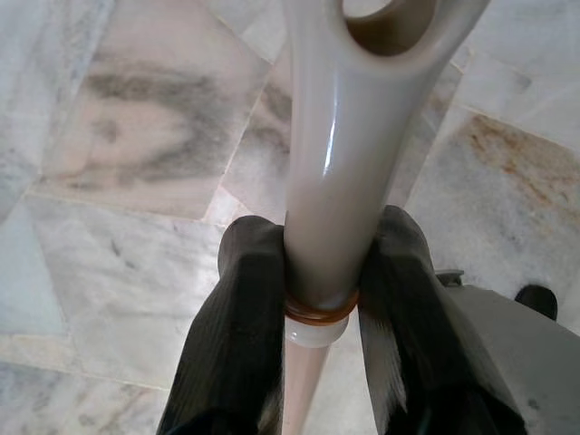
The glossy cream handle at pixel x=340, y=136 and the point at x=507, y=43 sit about 72.1 centimetres from each other.
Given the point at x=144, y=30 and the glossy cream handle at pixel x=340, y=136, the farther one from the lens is the point at x=144, y=30.
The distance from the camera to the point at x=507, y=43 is 62.4 centimetres.
